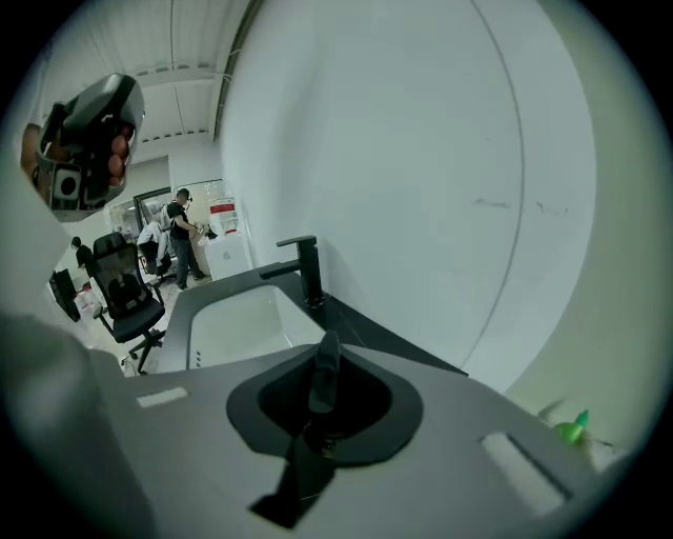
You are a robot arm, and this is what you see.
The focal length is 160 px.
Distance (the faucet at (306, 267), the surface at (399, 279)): 23 centimetres
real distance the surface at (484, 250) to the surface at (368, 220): 20 centimetres
